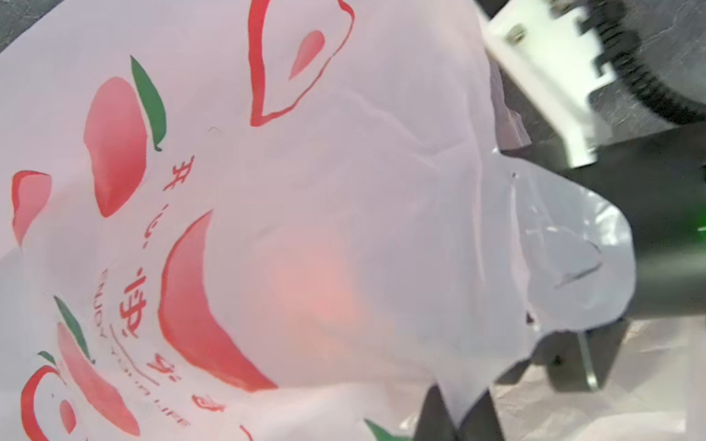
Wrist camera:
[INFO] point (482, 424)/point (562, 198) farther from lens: point (562, 198)
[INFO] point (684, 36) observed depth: 22 centimetres
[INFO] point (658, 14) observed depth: 22 centimetres
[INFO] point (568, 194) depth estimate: 13 centimetres
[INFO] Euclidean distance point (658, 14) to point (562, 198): 17 centimetres
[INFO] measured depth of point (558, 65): 14 centimetres
